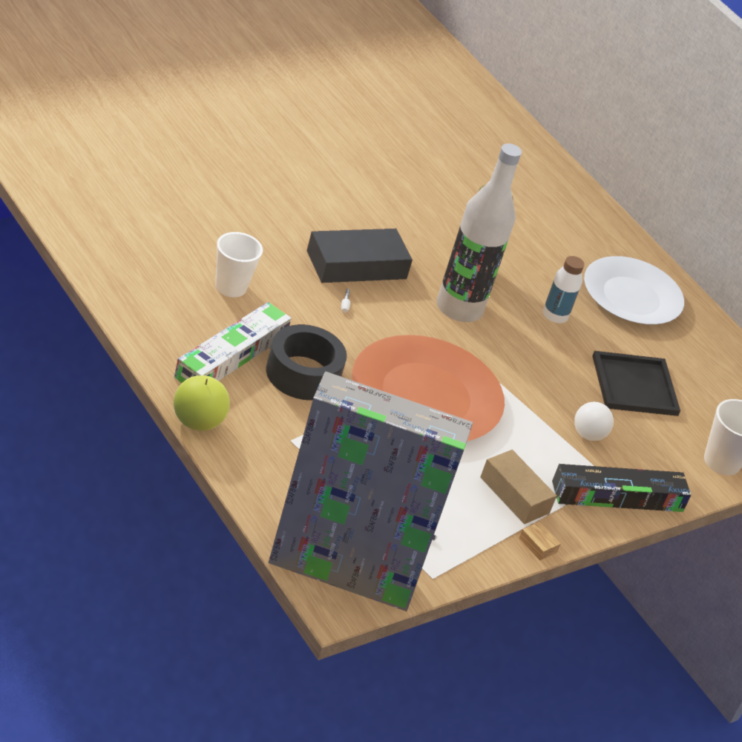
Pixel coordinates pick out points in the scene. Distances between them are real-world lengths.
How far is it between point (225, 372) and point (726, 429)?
0.723 meters

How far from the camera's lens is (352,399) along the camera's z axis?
2303mm

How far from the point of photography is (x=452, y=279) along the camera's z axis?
2.906 metres

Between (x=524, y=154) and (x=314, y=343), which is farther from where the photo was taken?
(x=524, y=154)

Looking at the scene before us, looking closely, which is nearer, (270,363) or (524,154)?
(270,363)

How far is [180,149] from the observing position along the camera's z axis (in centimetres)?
311.3

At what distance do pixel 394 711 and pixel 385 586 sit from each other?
78.5cm

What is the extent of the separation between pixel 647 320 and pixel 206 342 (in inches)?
29.10

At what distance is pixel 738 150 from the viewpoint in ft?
9.868

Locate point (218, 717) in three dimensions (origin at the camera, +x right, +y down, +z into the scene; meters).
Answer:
(-0.247, 0.560, 3.095)

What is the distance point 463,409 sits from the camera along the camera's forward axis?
2783 millimetres

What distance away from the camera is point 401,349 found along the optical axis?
9.326 feet

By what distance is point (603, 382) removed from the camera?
2892 mm

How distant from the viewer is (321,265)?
2930 mm

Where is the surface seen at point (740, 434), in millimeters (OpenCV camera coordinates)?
(530, 91, 2747)

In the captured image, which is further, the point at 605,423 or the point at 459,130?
the point at 459,130

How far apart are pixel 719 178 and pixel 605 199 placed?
10.60 inches
